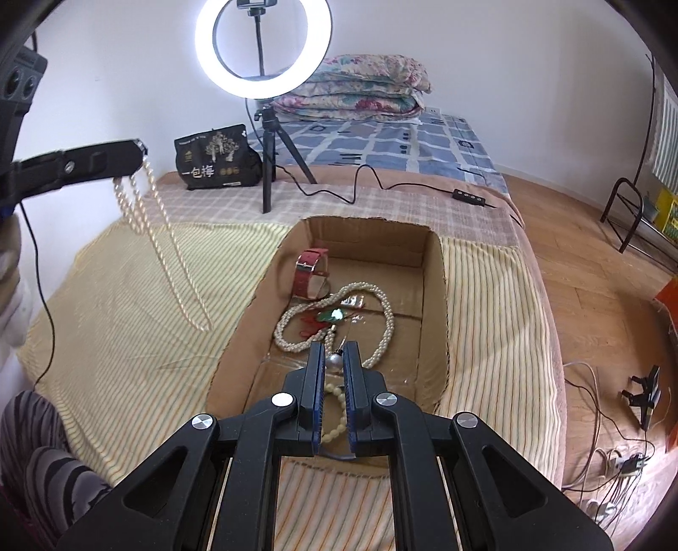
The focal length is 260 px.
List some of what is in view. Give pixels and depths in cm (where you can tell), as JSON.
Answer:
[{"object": "black printed bag", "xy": [214, 159], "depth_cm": 51.5}, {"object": "cardboard box", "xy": [437, 297], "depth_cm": 23.9}, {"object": "thick pearl rope", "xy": [389, 323]}, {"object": "cream bead bracelet", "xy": [337, 418]}, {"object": "small silver bead earring", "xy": [334, 361]}, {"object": "controller", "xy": [466, 196], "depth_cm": 44.4}]

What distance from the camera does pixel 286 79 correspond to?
1.044ft

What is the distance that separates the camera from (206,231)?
0.436 meters

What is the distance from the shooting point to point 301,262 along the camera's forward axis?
262mm

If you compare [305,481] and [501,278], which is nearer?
[305,481]

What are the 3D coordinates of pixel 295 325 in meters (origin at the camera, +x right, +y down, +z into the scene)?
(-0.041, 0.048, 0.278)

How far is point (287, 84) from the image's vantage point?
32.6cm

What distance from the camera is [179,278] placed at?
0.354m

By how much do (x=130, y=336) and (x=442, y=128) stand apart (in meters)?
1.252

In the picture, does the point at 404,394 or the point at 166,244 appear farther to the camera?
the point at 166,244

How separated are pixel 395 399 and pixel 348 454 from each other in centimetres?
14.9

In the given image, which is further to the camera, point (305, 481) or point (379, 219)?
point (379, 219)

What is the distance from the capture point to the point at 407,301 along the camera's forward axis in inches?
11.27

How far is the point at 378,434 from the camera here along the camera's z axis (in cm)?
6.8

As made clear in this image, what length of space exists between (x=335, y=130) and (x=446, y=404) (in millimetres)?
962

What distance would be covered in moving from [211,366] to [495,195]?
24.06 inches

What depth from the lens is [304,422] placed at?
0.239ft

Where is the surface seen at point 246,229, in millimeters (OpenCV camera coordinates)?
(-146, -87, 416)
